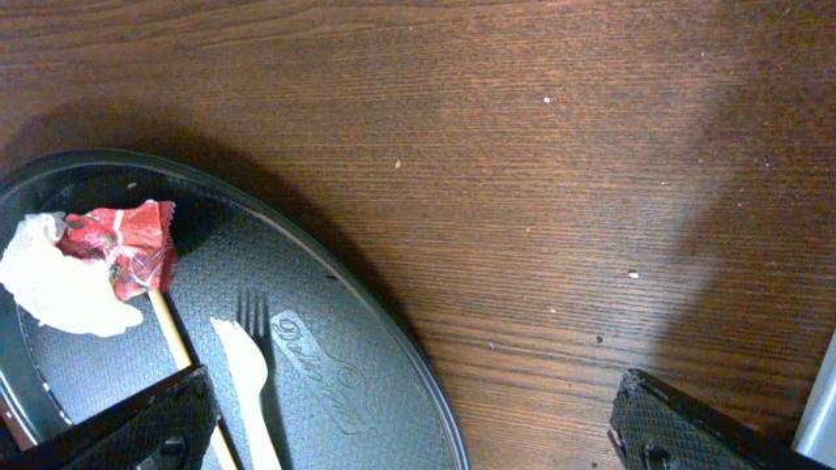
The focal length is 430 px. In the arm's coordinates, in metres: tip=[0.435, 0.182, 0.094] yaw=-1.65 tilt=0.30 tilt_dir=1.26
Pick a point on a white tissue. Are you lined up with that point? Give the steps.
White tissue: at (56, 282)
Going straight down, the gripper lands at: (482, 235)
Offset right in the image ≈ -0.235 m
Offset up in the image ≈ -0.046 m
Image right, in the arm's axes = (cos(yaw), sin(yaw)) = (cos(-1.65), sin(-1.65)) = (-0.079, -0.997)
Image up, in the arm's axes = (-sin(yaw), cos(yaw)) = (0.997, -0.079)
Move = offset right × image right + offset up × image up = -0.235 × (-0.079, -0.997) + (-0.046) × (0.997, -0.079) = (-0.027, 0.238) m
Goal = tip + move = (0.435, 0.182) + (-0.027, 0.238) = (0.408, 0.420) m
Distance to move = √((-0.027)² + 0.238²) = 0.240 m
Lined up (within 0.02 m)? 0.240 ≥ 0.02, so no
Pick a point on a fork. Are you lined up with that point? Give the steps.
Fork: at (248, 366)
Going straight down, the gripper lands at: (482, 235)
Offset right in the image ≈ -0.134 m
Offset up in the image ≈ -0.098 m
Image right, in the arm's axes = (cos(yaw), sin(yaw)) = (cos(-1.65), sin(-1.65)) = (-0.079, -0.997)
Image up, in the arm's axes = (-sin(yaw), cos(yaw)) = (0.997, -0.079)
Move = offset right × image right + offset up × image up = -0.134 × (-0.079, -0.997) + (-0.098) × (0.997, -0.079) = (-0.087, 0.141) m
Goal = tip + move = (0.435, 0.182) + (-0.087, 0.141) = (0.348, 0.323) m
Distance to move = √((-0.087)² + 0.141²) = 0.166 m
Lined up (within 0.02 m)? 0.166 ≥ 0.02, so no
